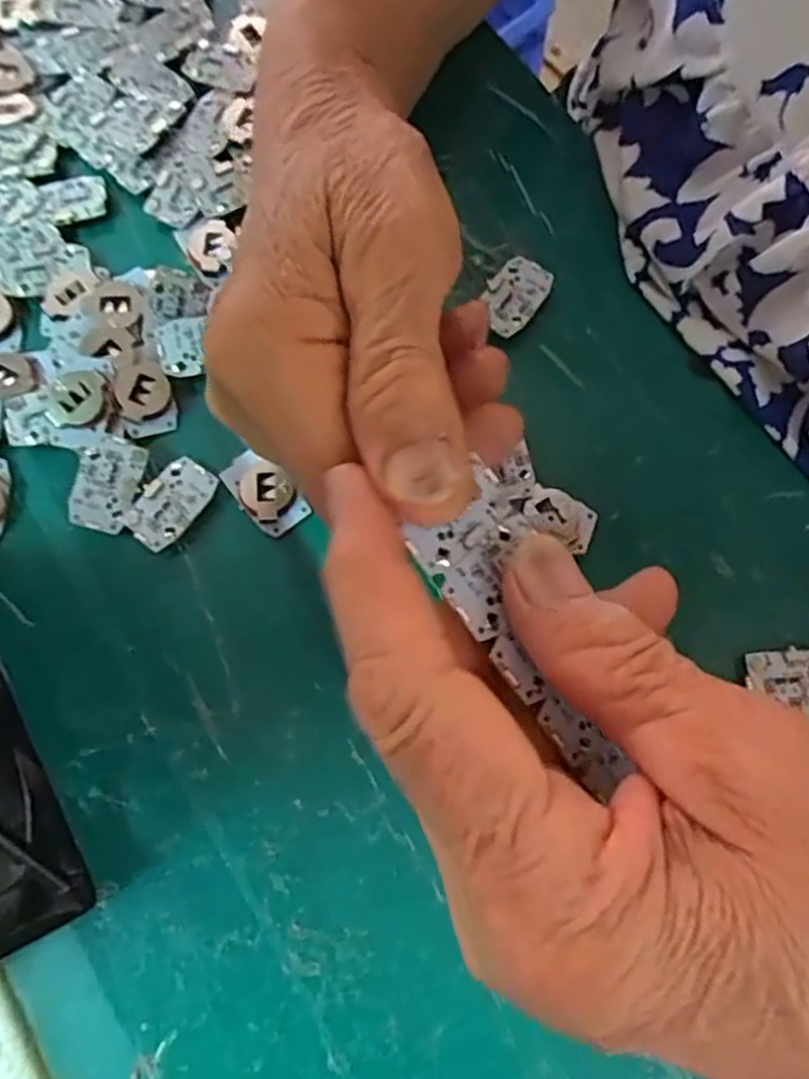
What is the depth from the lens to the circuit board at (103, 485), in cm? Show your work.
Opposite edges: (119, 437), (93, 530)
Real span parallel to the image plane ≈ 3.0 cm
Apparent span = sqrt((119 - 93)^2 + (530 - 437)^2) = 97 px
Focal length ≈ 710 px
Distance = focal length * real span / apparent span = 710 * 3.0 / 97 = 22.0 cm
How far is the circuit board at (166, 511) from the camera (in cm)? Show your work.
Opposite edges: (201, 465), (138, 540)
Real span parallel to the image plane ≈ 3.1 cm
Apparent span = sqrt((201 - 138)^2 + (540 - 465)^2) = 98 px
Distance = focal length * real span / apparent span = 710 * 3.1 / 98 = 22.5 cm
